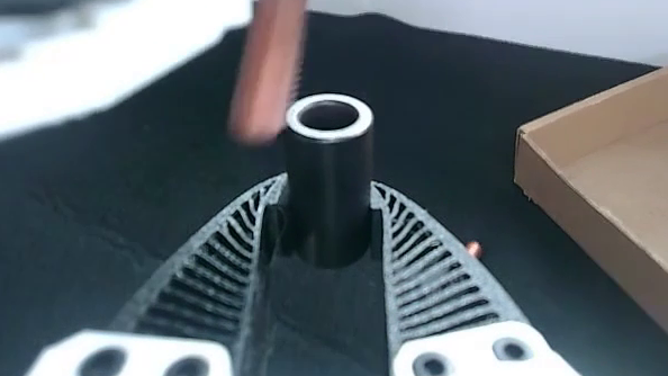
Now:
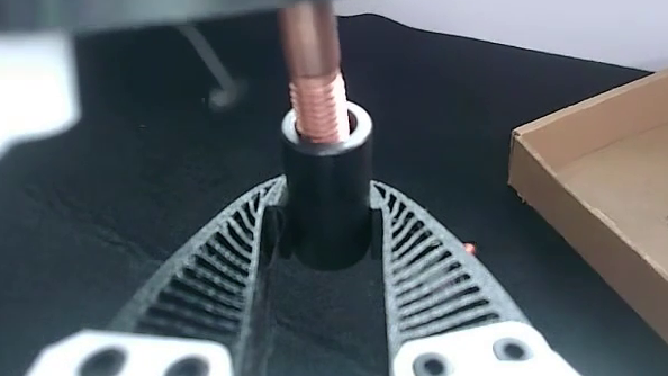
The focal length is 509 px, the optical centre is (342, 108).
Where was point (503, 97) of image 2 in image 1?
[507, 95]
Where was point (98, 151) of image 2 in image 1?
[102, 153]
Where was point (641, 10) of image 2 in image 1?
[647, 5]
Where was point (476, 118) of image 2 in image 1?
[480, 116]
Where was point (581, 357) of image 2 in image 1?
[588, 356]
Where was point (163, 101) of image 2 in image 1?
[167, 103]
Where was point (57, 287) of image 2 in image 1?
[62, 289]
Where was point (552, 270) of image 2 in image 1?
[558, 269]
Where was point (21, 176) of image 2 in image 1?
[27, 178]
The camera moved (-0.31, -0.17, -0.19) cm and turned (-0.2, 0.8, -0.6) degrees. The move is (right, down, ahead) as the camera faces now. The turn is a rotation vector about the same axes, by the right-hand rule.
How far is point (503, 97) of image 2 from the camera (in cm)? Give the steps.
Match in image 1: (507, 95)
Lens distortion: small
Without the rotation = (507, 95) rotated by (0.2, -0.8, 0.6) degrees = (499, 95)
Parallax in x = 499 - 503 = -4 px, too small to triangulate
Depth ~ 41.1 cm
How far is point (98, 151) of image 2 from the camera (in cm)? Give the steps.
Match in image 1: (102, 153)
Lens distortion: small
Without the rotation = (102, 153) rotated by (0.2, -0.8, 0.6) degrees = (93, 149)
Parallax in x = 93 - 98 = -5 px, too small to triangulate
Depth ~ 42.1 cm
